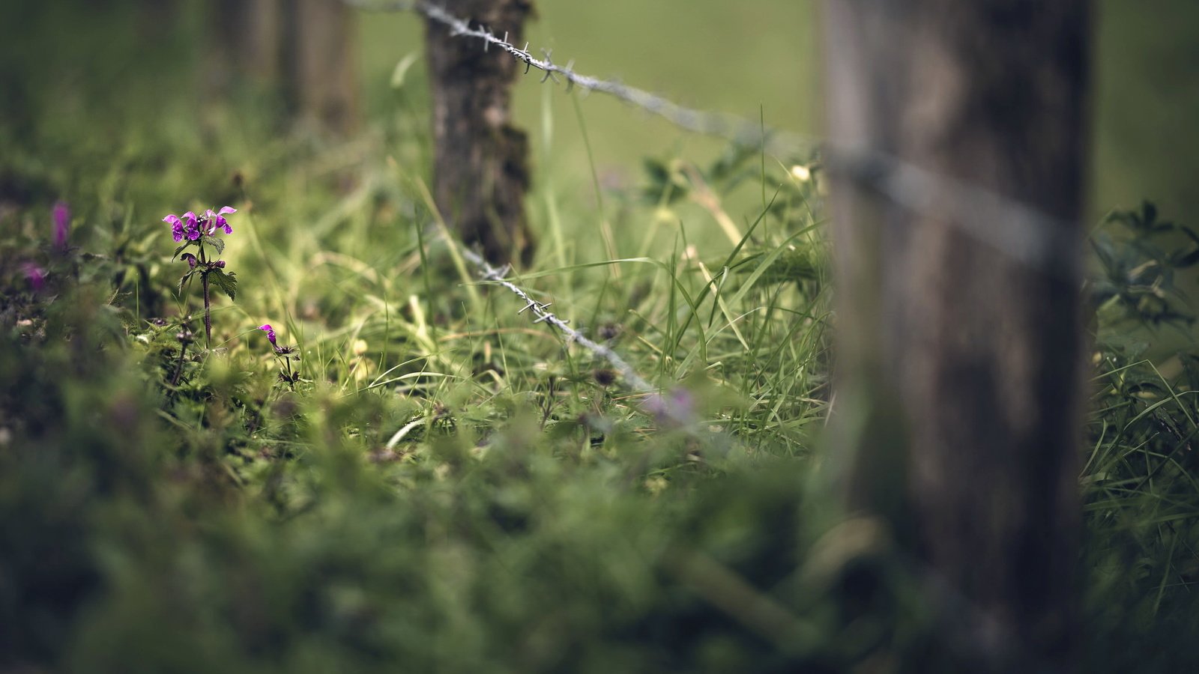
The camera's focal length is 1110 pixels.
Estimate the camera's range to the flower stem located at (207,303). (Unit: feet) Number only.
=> 5
